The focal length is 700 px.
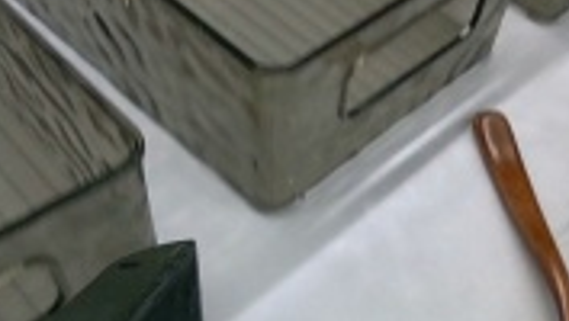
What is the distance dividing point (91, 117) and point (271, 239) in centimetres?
8.3

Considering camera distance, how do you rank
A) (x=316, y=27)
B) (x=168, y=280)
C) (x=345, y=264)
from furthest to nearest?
(x=316, y=27)
(x=345, y=264)
(x=168, y=280)

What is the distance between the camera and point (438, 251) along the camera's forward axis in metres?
0.264

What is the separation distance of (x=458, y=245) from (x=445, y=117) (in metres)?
0.068

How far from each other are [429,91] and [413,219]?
0.065 m

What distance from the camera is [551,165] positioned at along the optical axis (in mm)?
294

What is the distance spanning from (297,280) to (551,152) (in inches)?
5.12

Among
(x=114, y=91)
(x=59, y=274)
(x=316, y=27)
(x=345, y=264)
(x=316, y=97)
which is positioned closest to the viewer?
(x=59, y=274)

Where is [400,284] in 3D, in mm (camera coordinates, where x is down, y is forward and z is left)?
(46, 255, -43)

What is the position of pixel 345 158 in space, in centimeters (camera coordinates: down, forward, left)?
(0.0, 28.7, -2.6)

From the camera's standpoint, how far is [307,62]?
0.219 m

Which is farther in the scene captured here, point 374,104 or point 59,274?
point 374,104

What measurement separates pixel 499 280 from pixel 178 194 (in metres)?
0.129

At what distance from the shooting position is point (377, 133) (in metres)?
0.293

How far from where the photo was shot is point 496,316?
0.247 meters

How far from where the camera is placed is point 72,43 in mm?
325

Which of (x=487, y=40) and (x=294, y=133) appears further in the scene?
(x=487, y=40)

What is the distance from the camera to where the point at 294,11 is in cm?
34.8

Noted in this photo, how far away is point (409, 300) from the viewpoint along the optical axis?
0.825ft

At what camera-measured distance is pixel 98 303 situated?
84 mm

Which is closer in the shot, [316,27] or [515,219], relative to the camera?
[515,219]

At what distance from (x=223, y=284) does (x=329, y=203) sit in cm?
5.3

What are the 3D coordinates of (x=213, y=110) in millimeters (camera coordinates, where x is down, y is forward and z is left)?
(-17, 255, 24)
